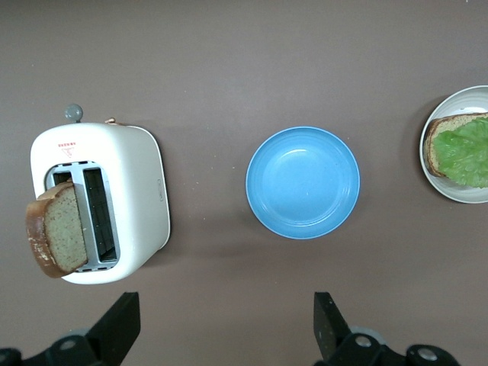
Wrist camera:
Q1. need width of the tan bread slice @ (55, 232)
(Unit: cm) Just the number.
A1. 6.9

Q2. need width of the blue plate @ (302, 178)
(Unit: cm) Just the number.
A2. 19.8

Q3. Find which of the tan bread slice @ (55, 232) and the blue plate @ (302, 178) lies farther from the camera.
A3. blue plate

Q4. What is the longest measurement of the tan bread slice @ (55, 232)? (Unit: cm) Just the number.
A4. 10.4

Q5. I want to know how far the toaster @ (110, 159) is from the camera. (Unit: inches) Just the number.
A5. 15.2

